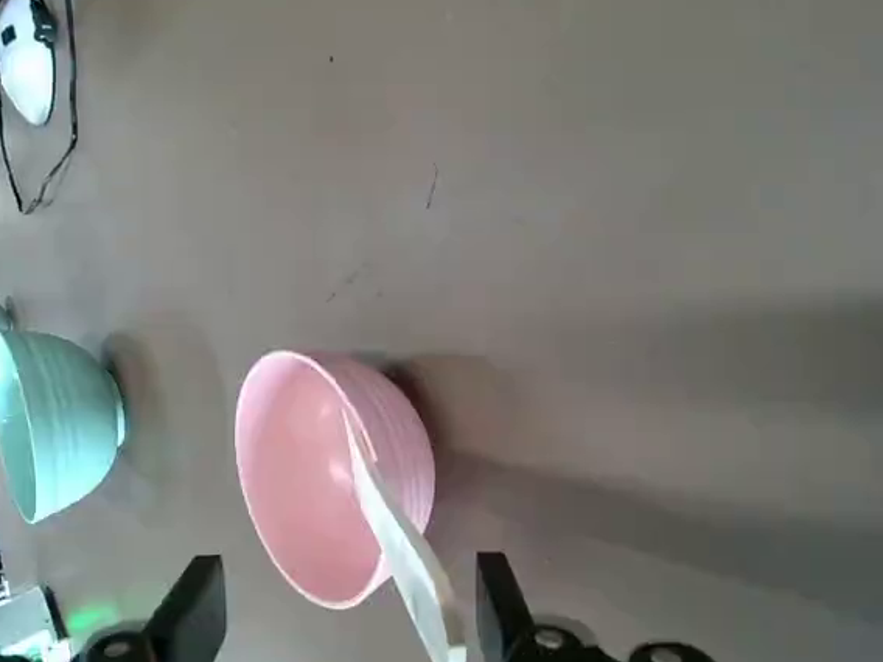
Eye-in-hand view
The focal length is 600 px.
[request] Does the spoon located at column 422, row 580 appear on the left or right relative to the tool tip?
[reply] Easy: right.
[request] Exercise: find the lateral displacement from the fingertips to the pink bowl located at column 294, row 460. In inches, please.
[reply] From here, 1.7 inches to the left.
[request] If we only count the gripper's forward direction, how far is the spoon located at column 422, row 580 from the fingertips, in inches?
[reply] Something like 0.4 inches.
[request] Camera distance of the pink bowl located at column 294, row 460, in inches?
[reply] Close to 13.0 inches.
